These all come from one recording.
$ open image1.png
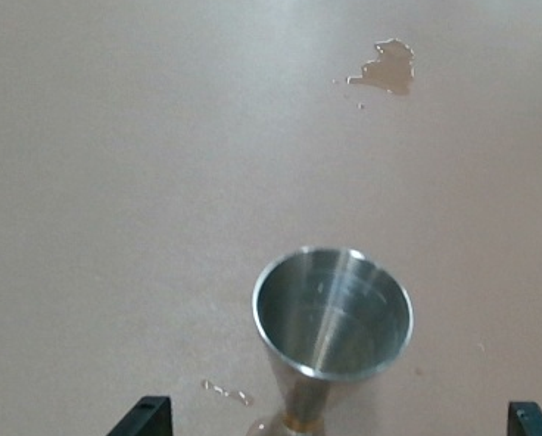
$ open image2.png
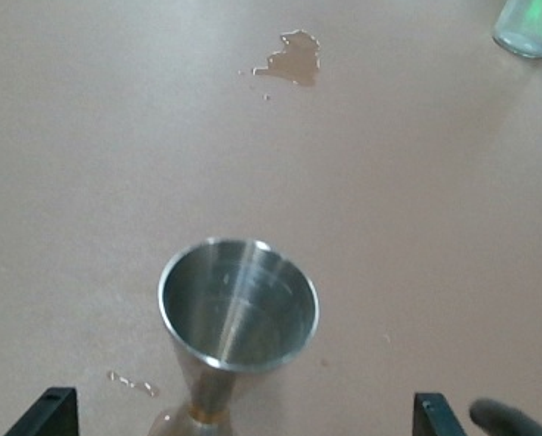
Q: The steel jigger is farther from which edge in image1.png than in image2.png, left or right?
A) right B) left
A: B)
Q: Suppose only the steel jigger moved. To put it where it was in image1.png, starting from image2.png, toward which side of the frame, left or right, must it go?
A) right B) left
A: A)
